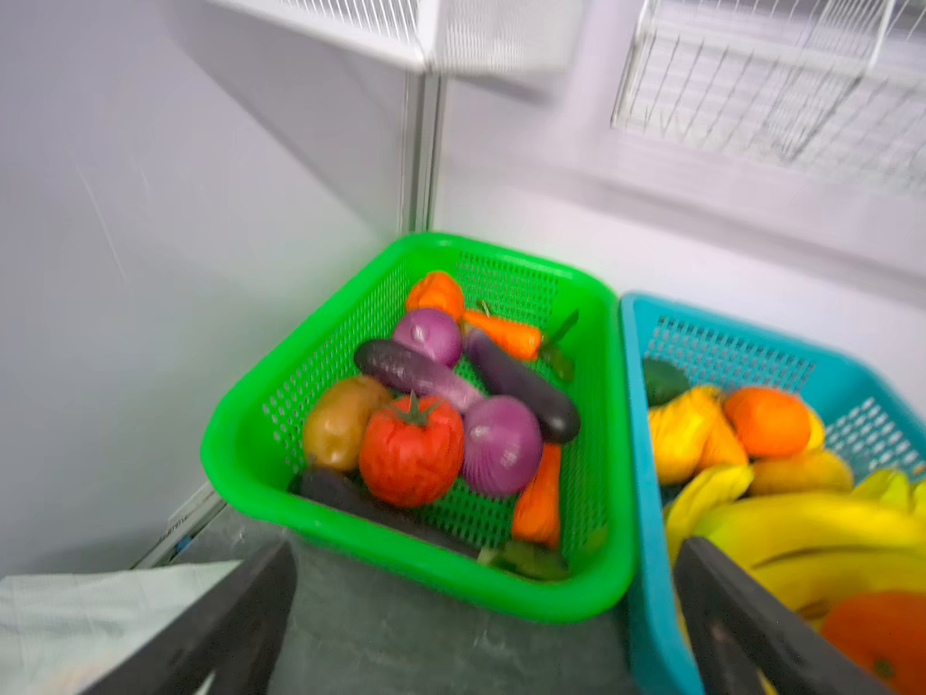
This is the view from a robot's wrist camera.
> Should a rope on the blue basket at pixel [722, 351] be pulled leftwards to centre it in the frame?
yes
> If you read the photo like a line of English text, does the blue basket at pixel [722, 351] come after or before the middle?
after
